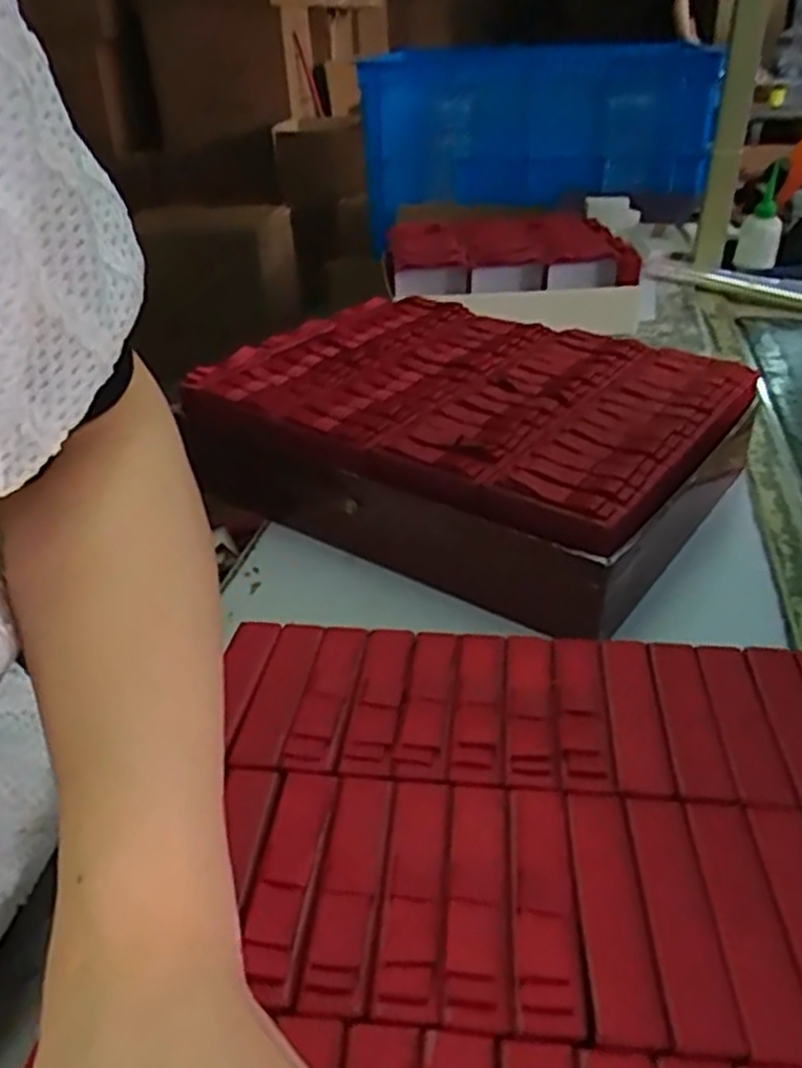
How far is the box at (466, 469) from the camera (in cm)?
67.1
